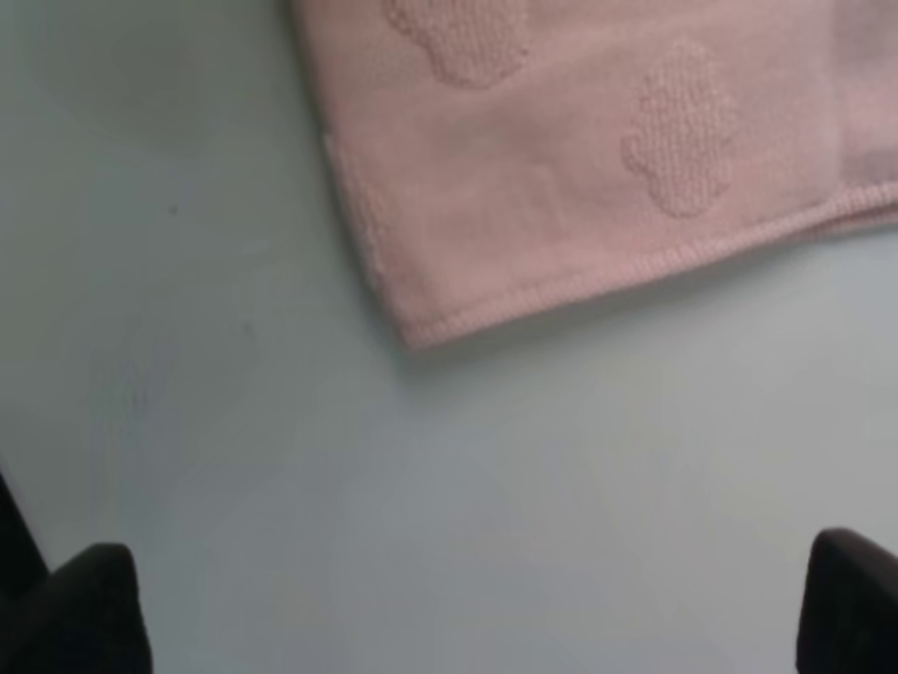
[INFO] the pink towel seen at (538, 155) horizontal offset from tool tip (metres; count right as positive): 0.019
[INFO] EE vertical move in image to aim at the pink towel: up
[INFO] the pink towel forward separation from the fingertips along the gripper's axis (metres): 0.090
